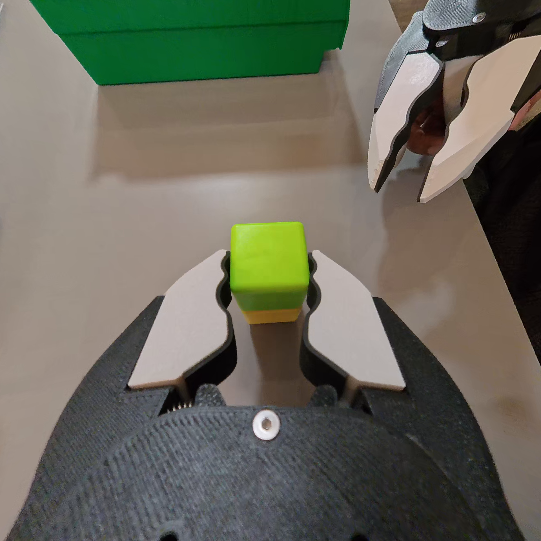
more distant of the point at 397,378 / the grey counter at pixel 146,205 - the grey counter at pixel 146,205
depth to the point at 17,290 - 19.9 cm
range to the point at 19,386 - 17.8 cm
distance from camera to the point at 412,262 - 21.1 cm
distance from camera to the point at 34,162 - 23.7 cm
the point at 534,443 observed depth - 17.0 cm
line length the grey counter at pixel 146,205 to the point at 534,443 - 37.9 cm
